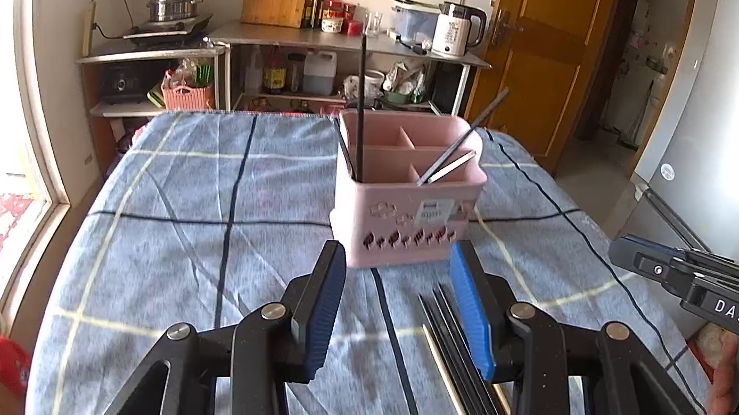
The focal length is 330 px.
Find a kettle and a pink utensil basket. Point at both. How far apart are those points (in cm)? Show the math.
Kettle: pixel (456, 18), depth: about 125.9 cm
Pink utensil basket: pixel (385, 220), depth: about 32.3 cm
Difference in the image plane: about 70.8 cm
Depth difference = 125.9 - 32.3 = 93.6 cm
Distance = sqrt(difference in the image plane^2 + depth difference^2) = sqrt(70.8^2 + 93.6^2) = 117.4 cm
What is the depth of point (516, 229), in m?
0.448
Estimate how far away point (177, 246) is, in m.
0.296
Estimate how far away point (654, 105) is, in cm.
303.2
